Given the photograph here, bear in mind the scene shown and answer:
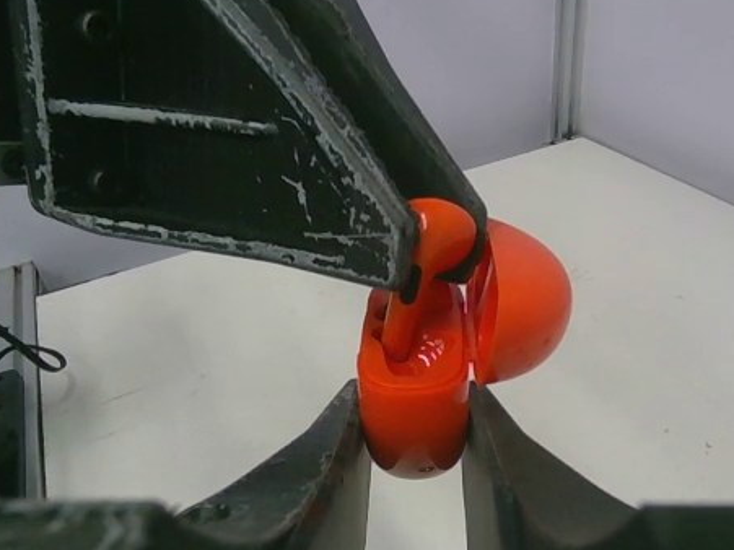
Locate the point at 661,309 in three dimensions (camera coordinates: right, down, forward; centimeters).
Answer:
(25.7, 3.0, 53.0)

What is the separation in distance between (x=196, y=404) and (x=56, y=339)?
18.6 centimetres

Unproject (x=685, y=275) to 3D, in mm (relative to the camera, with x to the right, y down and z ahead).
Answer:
(298, 0, 568)

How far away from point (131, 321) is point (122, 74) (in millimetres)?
518

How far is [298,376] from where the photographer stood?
0.518 metres

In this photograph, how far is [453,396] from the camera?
0.109 meters

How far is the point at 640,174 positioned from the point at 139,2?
2.413ft

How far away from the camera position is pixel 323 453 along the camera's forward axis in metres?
0.098

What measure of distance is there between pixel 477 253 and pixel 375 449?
4.2 cm

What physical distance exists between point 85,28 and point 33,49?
10 mm

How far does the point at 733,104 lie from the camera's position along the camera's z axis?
659mm

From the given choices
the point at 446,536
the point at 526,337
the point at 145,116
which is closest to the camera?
the point at 526,337

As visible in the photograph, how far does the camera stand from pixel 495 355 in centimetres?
10.3

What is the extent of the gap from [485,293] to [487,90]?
807 millimetres

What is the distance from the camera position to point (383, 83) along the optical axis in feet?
0.420

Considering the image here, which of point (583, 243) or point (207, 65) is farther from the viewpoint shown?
point (583, 243)

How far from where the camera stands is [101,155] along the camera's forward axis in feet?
0.453

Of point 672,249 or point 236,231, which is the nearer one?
point 236,231

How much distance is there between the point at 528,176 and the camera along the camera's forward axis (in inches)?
30.86

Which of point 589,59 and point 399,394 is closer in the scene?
point 399,394

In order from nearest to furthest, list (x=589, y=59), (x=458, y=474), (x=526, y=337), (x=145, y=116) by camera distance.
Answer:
(x=526, y=337) < (x=145, y=116) < (x=458, y=474) < (x=589, y=59)

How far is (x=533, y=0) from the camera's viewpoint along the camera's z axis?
83.0 cm

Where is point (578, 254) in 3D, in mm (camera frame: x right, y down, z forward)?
(211, -20, 619)
